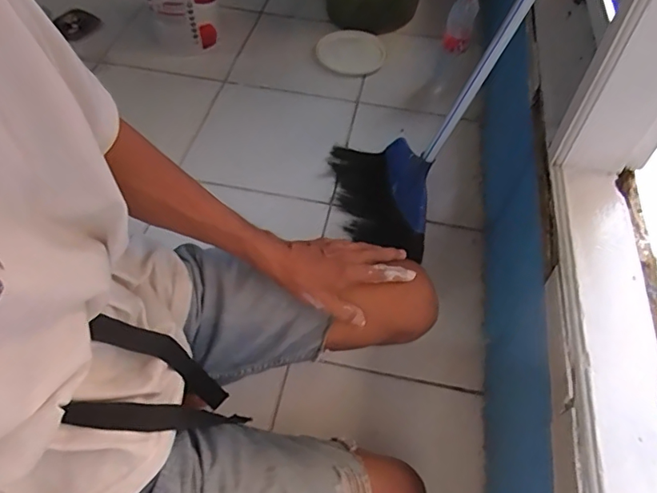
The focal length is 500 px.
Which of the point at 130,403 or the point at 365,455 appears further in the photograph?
the point at 365,455

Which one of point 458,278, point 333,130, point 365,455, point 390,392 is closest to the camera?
point 365,455

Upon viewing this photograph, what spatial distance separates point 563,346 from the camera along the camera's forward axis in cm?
53.2

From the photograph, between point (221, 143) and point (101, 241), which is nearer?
point (101, 241)

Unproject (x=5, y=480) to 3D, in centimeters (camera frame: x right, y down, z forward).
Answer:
(-22.6, 16.4, 35.3)

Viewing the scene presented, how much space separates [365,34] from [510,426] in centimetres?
108.6

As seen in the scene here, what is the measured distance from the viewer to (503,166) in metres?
1.09

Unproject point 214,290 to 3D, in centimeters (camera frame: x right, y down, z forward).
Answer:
(-13.0, 5.0, 57.7)

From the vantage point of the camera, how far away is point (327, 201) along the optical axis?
1025mm

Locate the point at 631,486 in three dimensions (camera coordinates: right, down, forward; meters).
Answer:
(0.262, 0.208, 0.436)

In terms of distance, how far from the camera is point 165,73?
1.24 metres

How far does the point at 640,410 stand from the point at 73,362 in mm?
504

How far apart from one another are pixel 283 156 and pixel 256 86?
252 mm

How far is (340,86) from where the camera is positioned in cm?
126.3

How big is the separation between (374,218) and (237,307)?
0.46 metres

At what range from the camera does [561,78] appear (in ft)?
3.10

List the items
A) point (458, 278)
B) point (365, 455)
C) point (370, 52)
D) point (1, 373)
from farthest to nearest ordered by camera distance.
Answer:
point (370, 52) > point (458, 278) > point (365, 455) > point (1, 373)

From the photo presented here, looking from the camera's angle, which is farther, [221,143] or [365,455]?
[221,143]

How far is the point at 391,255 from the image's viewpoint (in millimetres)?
630

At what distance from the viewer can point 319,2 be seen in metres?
1.61

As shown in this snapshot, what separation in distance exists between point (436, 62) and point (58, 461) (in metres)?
1.26

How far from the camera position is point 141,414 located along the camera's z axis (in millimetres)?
440

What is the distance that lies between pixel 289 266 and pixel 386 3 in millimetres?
1070
